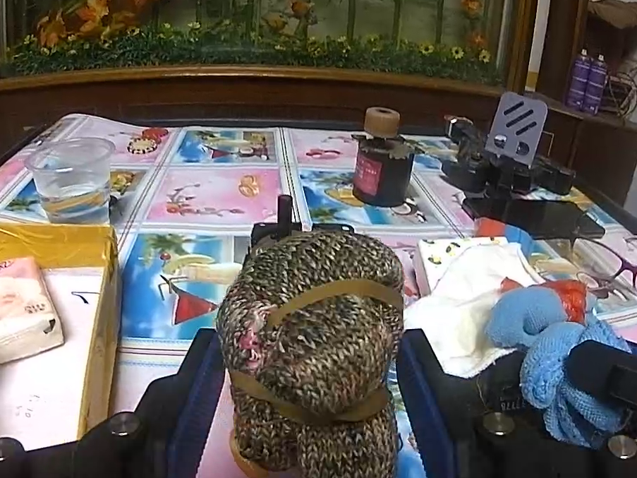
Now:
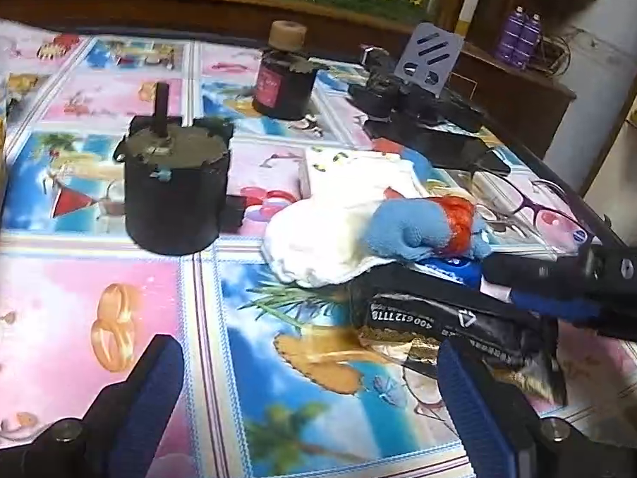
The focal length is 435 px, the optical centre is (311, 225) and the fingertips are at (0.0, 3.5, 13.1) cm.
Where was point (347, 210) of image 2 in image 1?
[469, 304]
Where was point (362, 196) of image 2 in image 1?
[479, 287]
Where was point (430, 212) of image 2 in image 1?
[547, 299]
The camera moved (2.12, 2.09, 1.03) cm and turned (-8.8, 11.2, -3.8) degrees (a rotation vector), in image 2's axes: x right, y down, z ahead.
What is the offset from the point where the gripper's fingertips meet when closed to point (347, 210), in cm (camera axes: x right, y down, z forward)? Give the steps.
Same point in image 1: (469, 304)
Lens distortion: too large to triangulate
Depth by eye ≈ 25.7 cm
Right of the camera = (x − centre x) × depth ÷ focal length = (347 − 311) × 25.7 ÷ 435 = 2.1 cm
Down from the camera = (y − centre y) × depth ÷ focal length = (210 − 225) × 25.7 ÷ 435 = -0.9 cm
Offset = (right, down, depth) − fingertips = (2.1, -0.9, 25.7) − (0.0, 3.5, 13.1) = (2.1, -4.4, 12.6) cm
If I closed now, would that point be between the fingertips? no
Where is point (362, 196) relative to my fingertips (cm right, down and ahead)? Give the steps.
Same point in image 1: (479, 287)
Lens distortion: too large to triangulate
Depth by eye ≈ 28.1 cm
Right of the camera = (x − centre x) × depth ÷ focal length = (362 − 311) × 28.1 ÷ 435 = 3.3 cm
Down from the camera = (y − centre y) × depth ÷ focal length = (196 − 225) × 28.1 ÷ 435 = -1.9 cm
Offset = (right, down, depth) − fingertips = (3.3, -1.9, 28.1) − (0.0, 3.5, 13.1) = (3.3, -5.4, 15.0) cm
If I closed now, would that point be between the fingertips? no
